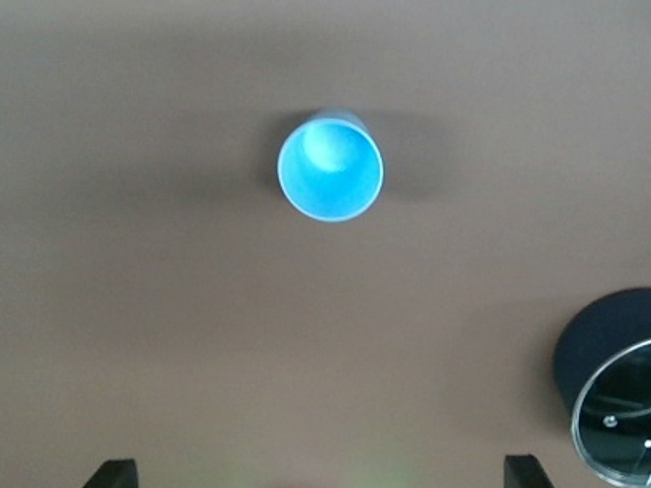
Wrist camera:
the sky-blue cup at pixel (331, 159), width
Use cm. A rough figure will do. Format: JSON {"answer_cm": 8}
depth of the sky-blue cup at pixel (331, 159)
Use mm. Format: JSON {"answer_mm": 528}
